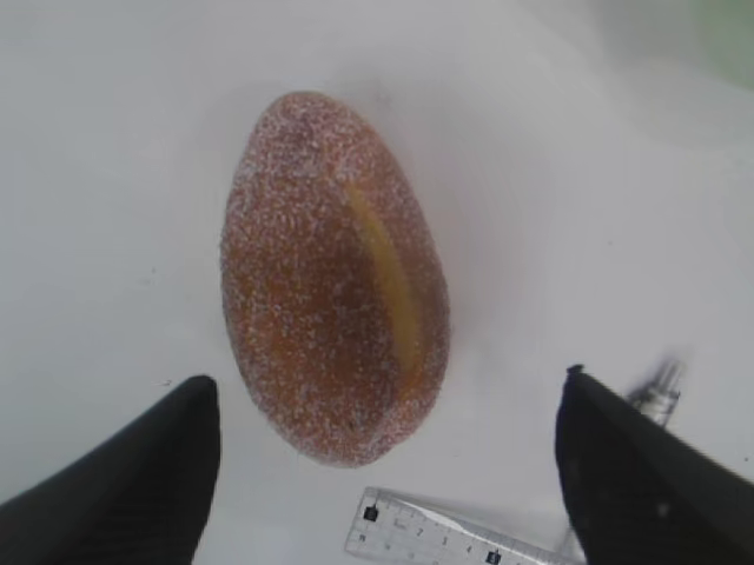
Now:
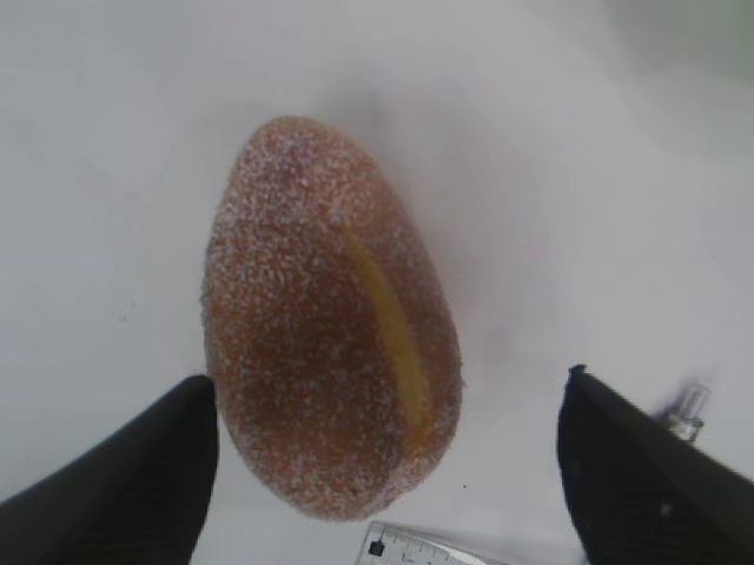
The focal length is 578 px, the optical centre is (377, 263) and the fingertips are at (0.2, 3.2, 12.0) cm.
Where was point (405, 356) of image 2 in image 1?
[399, 298]
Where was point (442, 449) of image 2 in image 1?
[431, 393]
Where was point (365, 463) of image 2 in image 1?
[362, 396]
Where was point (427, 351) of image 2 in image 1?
[418, 294]
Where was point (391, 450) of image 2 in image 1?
[385, 387]
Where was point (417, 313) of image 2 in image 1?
[411, 259]
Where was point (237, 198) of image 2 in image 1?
[255, 155]
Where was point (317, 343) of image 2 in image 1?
[321, 280]
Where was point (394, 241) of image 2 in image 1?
[392, 196]
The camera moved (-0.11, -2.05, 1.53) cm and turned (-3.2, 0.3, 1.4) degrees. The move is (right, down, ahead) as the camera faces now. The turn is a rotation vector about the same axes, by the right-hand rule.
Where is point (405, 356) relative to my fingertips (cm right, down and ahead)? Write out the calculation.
Same point in image 1: (399, 298)
Lens distortion: small
Corrected for the turn = (399, 298) rotated by (3.2, -0.3, -1.4) degrees = (396, 265)
Parallax in y = 265 - 356 = -91 px
Pixels from centre = 265 - 263 = 2 px
Depth = (focal length · move down - pixels from centre · move ahead) / parallax = (578 · (-2.05) - 2 · 1.53) / (-91) = (-1184.9 - 3.06) / (-91) = -1187.96 / (-91) = 13.1 cm
Right of the camera = (x - centre x) · depth / focal length = (405 - 377) · 13.1 / 578 = 0.6 cm
Down from the camera = (y - centre y) · depth / focal length = (356 - 263) · 13.1 / 578 = 2.1 cm
From the fingertips = (right, down, depth) - fingertips = (0.6, 2.1, 13.1) - (0.2, 3.2, 12.0) = (0.4, -1.1, 1.1) cm
Between the fingers? maybe
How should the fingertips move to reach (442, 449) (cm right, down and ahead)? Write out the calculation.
Same point in image 1: (431, 393)
Lens distortion: small
Corrected for the turn = (431, 393) rotated by (3.2, -0.3, -1.4) degrees = (430, 358)
Parallax in y = 358 - 449 = -91 px
Pixels from centre = 358 - 263 = 95 px
Depth = (focal length · move down - pixels from centre · move ahead) / parallax = (578 · (-2.05) - 95 · 1.53) / (-91) = (-1184.9 - 145.35) / (-91) = -1330.25 / (-91) = 14.6 cm
Right of the camera = (x - centre x) · depth / focal length = (442 - 377) · 14.6 / 578 = 1.6 cm
Down from the camera = (y - centre y) · depth / focal length = (449 - 263) · 14.6 / 578 = 4.7 cm
From the fingertips = (right, down, depth) - fingertips = (1.6, 4.7, 14.6) - (0.2, 3.2, 12.0) = (1.4, 1.5, 2.6) cm
Between the fingers? no
